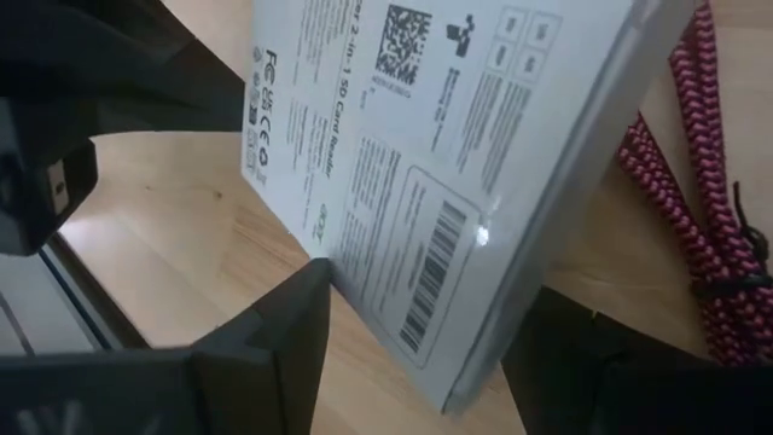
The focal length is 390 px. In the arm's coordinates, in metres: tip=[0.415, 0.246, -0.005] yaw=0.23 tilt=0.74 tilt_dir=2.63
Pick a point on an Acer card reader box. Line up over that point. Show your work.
Acer card reader box: at (459, 157)
Going straight down, the gripper lands at: (423, 282)
Error right in the picture ≈ 0.026 m
Error up in the picture ≈ 0.024 m
Picture right, in the arm's axes = (cos(yaw), sin(yaw)) = (cos(0.23), sin(0.23)) = (0.974, 0.228)
Picture up, in the arm's axes = (-sin(yaw), cos(yaw)) = (-0.228, 0.974)
Move = error right · picture right + error up · picture up = 0.026 · (0.974, 0.228) + 0.024 · (-0.228, 0.974) = (0.020, 0.029) m
New position = tip + move = (0.415, 0.246) + (0.020, 0.029) = (0.435, 0.275) m
Length of the move = √(0.020² + 0.029²) = 0.035 m
Already lined up (within 0.02 m)? 0.035 ≥ 0.02, so no
